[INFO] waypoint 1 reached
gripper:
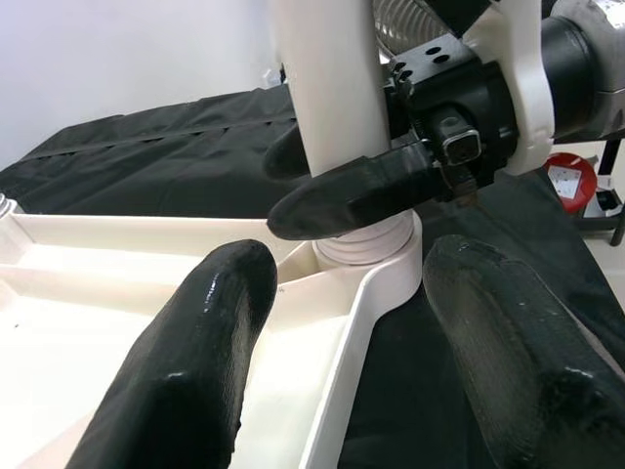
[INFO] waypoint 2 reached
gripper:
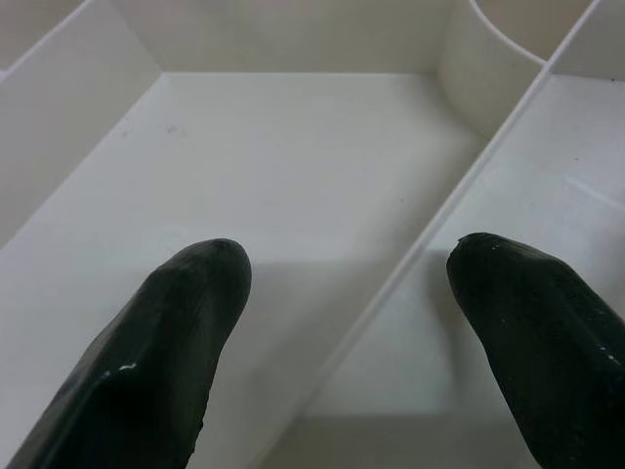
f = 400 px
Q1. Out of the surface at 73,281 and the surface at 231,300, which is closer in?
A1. the surface at 231,300

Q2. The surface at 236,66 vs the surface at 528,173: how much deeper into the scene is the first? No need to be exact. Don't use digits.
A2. seven centimetres

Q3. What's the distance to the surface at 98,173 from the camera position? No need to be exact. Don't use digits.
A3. eighteen centimetres

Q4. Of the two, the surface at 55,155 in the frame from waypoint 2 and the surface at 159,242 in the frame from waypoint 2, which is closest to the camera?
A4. the surface at 159,242 in the frame from waypoint 2

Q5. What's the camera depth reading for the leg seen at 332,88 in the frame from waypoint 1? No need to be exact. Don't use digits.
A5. fifteen centimetres

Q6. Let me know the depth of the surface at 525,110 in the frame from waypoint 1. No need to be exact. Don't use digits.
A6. fourteen centimetres

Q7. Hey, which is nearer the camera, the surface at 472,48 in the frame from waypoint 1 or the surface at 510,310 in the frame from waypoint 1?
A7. the surface at 510,310 in the frame from waypoint 1

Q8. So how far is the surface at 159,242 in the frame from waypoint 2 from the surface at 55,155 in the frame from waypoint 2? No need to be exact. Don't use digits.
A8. seven centimetres

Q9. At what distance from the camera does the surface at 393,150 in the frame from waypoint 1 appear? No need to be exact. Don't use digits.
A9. fifteen centimetres

